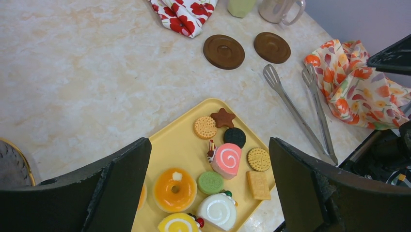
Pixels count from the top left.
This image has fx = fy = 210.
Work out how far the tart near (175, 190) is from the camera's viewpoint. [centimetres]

33.7 cm

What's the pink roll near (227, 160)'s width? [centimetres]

5.1 cm

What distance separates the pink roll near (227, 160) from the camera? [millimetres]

371 mm

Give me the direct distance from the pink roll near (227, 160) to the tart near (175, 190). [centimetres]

10.2 cm

